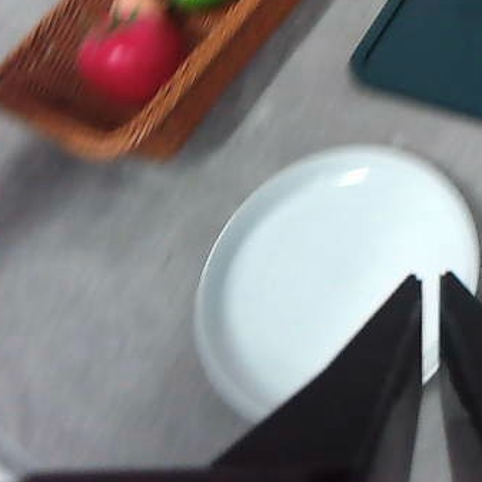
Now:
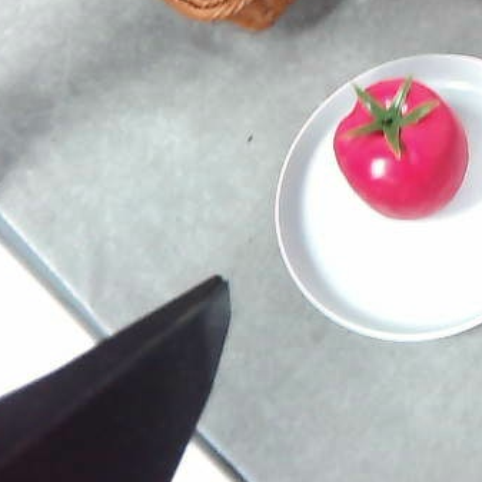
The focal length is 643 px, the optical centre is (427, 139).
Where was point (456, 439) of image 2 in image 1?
out of view
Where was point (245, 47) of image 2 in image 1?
[153, 176]
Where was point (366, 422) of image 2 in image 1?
out of view
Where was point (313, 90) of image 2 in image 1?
[226, 205]
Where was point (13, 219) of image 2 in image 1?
out of view
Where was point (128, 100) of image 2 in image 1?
[39, 248]
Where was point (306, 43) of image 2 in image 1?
[215, 162]
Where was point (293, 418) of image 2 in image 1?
out of view
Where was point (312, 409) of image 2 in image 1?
out of view
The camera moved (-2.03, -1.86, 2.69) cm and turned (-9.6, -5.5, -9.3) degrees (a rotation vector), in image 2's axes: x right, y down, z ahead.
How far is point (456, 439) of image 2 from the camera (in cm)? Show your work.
In image 1: out of view, so can't triangulate
Estimated depth ~ 34.2 cm
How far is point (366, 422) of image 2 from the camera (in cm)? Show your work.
In image 1: out of view, so can't triangulate
Estimated depth ~ 35.7 cm
